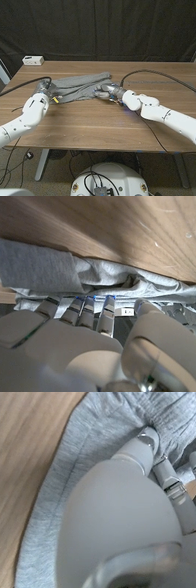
| the gathered waistband cloth at column 113, row 418 z distance from camera (mm) | 111 |
| pixel column 40, row 535 camera depth (mm) | 132 |
| viewer distance to pixel column 140, row 419 (mm) | 112 |
